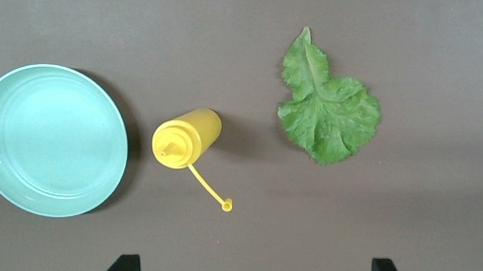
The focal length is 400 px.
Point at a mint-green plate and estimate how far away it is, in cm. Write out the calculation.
Position in the image: (49, 129)
Opposite edges: (50, 65), (50, 215)
Apparent span = 215 - 65 = 150 px
Physical span: about 19.7 cm
Depth = focal length * physical span / apparent span = 400 * 19.7 / 150 = 52.5 cm
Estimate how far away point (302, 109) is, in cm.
49.7
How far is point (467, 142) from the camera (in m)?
0.510
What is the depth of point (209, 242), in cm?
53.8
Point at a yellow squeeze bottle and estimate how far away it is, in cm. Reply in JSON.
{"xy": [182, 139], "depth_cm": 36.5}
